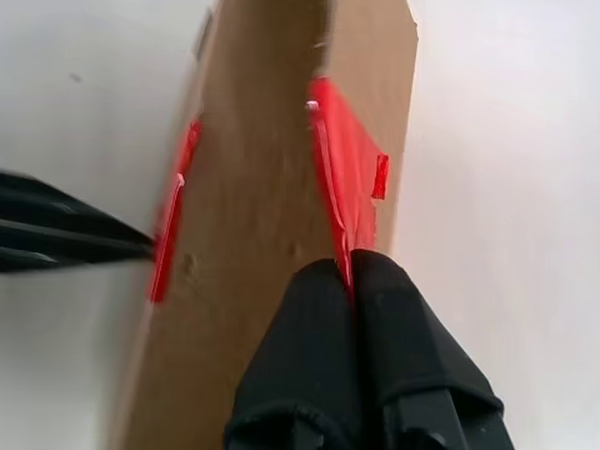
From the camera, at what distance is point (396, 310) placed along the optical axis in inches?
2.66

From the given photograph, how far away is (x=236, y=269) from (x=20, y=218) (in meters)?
0.071

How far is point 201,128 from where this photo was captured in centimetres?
16.1

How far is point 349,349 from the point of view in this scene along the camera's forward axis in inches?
2.53

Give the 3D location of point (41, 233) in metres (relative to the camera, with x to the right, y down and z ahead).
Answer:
(-0.083, 0.003, 0.161)

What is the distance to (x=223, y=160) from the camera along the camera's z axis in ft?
0.521

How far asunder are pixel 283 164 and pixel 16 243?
0.087m

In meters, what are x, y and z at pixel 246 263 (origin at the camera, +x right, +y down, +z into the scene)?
(-0.016, 0.011, 0.150)

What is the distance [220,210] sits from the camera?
15.4 centimetres

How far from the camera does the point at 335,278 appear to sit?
0.077m

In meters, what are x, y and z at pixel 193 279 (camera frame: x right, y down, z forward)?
(-0.031, 0.016, 0.146)

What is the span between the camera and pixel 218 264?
5.85 inches

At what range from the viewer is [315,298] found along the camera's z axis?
0.232 feet

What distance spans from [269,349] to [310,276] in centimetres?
1.6

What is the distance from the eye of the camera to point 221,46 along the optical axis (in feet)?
0.560

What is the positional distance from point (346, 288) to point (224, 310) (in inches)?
2.98
